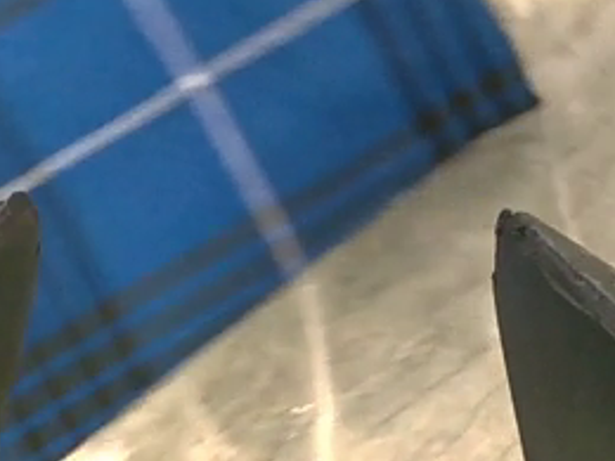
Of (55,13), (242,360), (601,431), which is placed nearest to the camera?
(601,431)

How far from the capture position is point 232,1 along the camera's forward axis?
0.749 ft

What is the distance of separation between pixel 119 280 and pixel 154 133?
38mm

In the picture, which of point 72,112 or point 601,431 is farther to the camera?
point 72,112

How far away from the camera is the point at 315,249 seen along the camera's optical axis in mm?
237

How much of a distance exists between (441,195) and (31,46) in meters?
0.117

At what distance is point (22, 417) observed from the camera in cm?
23.8

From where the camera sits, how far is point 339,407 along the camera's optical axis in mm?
267

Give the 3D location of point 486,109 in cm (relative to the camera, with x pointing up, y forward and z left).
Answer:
(3.2, 24.1, -4.7)

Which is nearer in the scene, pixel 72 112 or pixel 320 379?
pixel 72 112

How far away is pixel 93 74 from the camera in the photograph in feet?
0.755

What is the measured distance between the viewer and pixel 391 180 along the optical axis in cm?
23.9

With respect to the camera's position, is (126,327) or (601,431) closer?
(601,431)

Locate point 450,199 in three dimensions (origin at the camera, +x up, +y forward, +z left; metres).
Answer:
(0.009, 0.260, -0.040)

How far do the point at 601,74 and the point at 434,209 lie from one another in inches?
2.38

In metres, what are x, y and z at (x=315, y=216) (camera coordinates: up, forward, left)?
(0.004, 0.237, -0.002)

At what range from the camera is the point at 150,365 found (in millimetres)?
237

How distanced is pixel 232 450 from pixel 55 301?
0.067 meters

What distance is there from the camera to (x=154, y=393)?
0.264 meters

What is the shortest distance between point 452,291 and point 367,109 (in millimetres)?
61

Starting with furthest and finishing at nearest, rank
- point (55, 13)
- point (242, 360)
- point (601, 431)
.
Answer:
1. point (242, 360)
2. point (55, 13)
3. point (601, 431)

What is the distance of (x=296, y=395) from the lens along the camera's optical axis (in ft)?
0.873

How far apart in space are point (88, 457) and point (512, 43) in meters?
0.165
